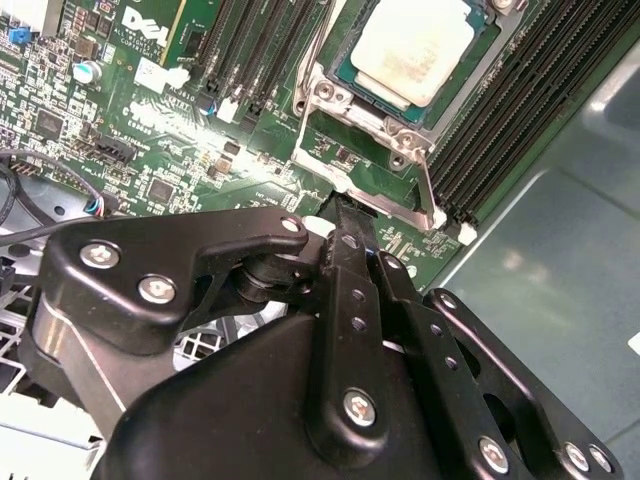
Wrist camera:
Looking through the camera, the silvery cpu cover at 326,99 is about 181 millimeters away.
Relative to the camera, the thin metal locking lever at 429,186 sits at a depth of 201 millimeters.
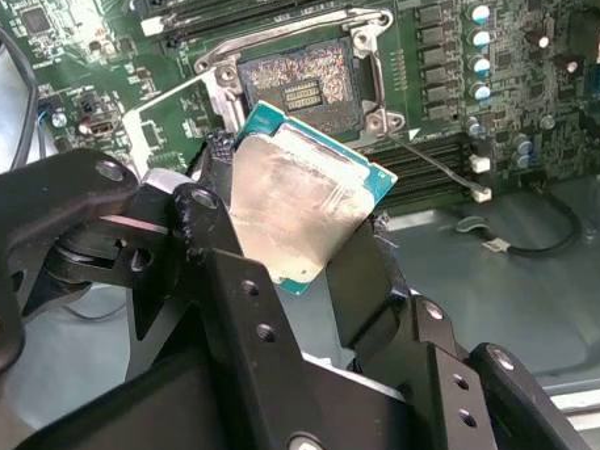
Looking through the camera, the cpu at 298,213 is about 148 millimeters away.
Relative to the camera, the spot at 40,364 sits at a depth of 288 millimeters.
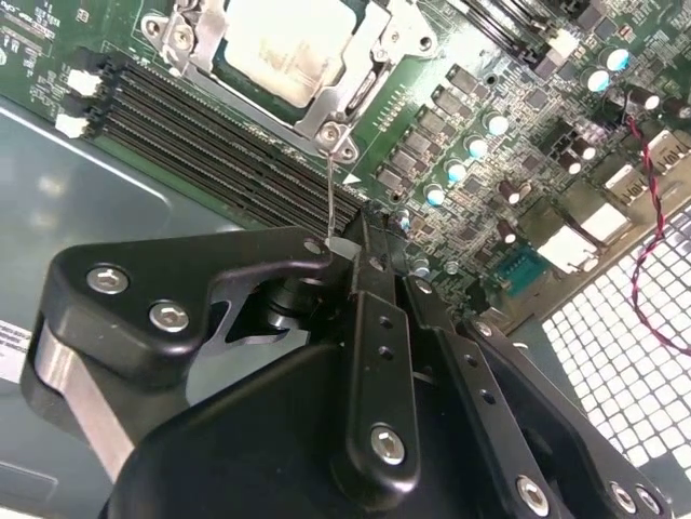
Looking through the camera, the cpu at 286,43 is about 165 millimeters away.
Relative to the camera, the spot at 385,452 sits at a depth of 61 millimeters.
